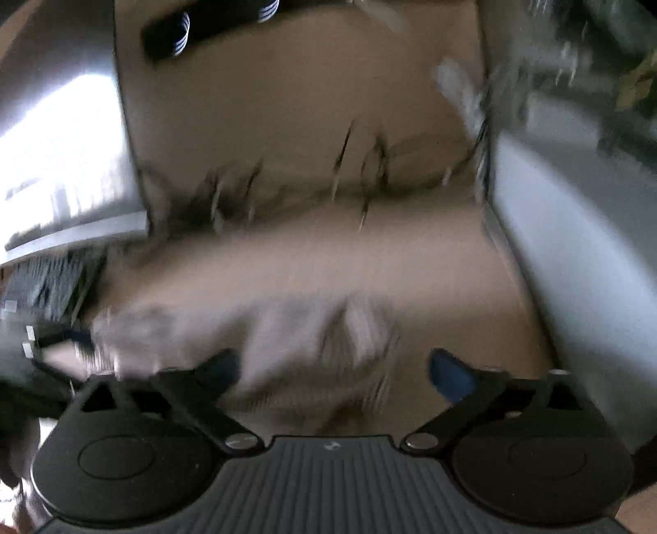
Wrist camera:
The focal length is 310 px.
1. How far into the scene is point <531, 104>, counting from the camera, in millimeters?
Roughly 255 millimeters.
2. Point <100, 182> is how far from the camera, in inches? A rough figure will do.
Depth: 11 inches.
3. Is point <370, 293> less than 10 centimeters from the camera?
no
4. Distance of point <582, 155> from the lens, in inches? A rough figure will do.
9 inches.
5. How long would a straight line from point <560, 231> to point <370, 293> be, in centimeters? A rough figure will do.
Best guess: 19 centimeters.
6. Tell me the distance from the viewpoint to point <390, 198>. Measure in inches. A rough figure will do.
Estimated at 17 inches.
